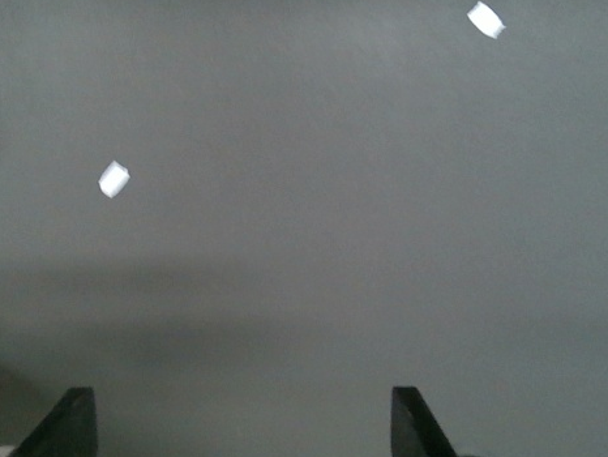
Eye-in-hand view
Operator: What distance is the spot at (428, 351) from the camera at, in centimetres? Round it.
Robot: 53 centimetres
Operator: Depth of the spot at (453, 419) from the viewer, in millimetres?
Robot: 542 millimetres
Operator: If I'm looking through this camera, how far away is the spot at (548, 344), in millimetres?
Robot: 532 millimetres
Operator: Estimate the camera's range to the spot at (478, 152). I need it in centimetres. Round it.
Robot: 49 centimetres
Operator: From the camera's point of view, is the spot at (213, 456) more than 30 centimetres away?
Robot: Yes
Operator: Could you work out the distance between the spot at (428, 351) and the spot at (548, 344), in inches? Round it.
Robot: 5 inches
